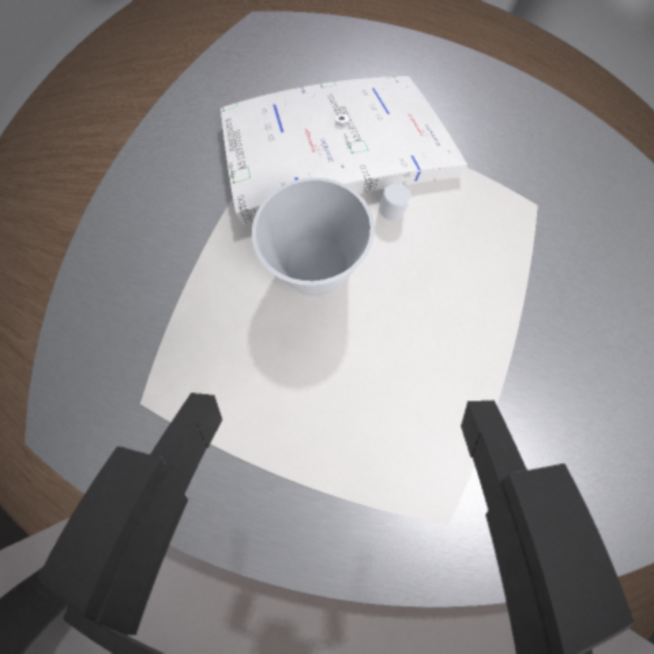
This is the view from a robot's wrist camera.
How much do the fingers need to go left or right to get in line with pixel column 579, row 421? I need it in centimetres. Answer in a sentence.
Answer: Relative to the jaws, the side-to-side position of pixel column 579, row 421 is 27 cm to the right.
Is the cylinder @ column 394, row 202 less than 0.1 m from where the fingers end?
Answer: No
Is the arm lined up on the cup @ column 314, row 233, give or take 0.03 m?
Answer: No
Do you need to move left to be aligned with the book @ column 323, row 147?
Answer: Yes
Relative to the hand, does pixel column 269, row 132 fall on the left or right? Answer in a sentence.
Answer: The side of the gripper that pixel column 269, row 132 is on is the left.
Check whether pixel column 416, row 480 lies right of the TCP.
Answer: Yes
